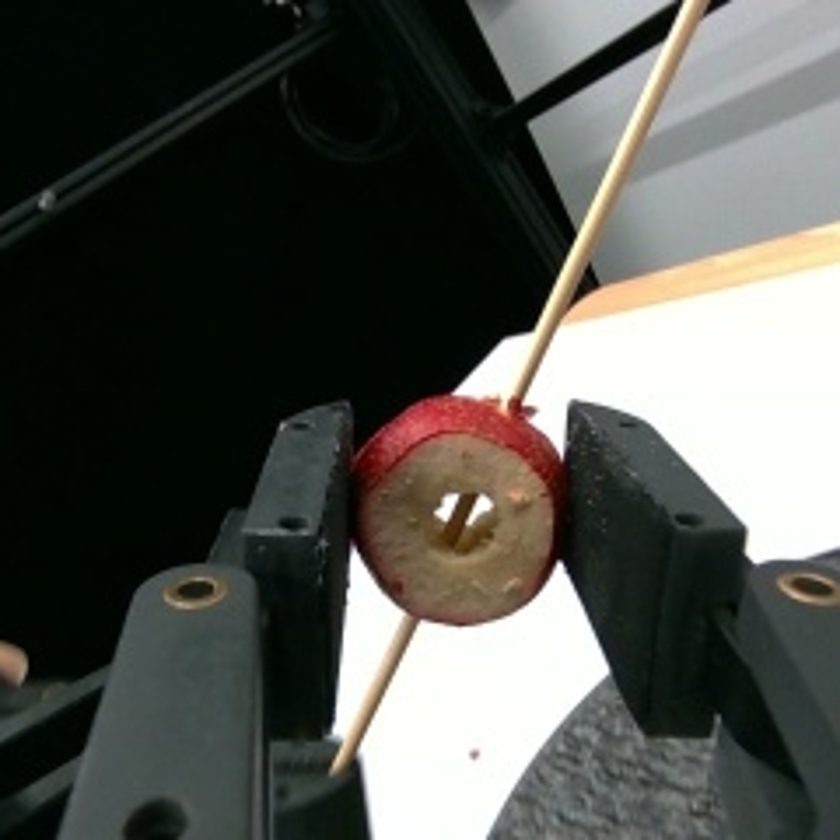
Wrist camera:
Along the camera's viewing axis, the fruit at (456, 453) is 8.6 centimetres out.
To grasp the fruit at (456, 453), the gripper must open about 2.3 centimetres.
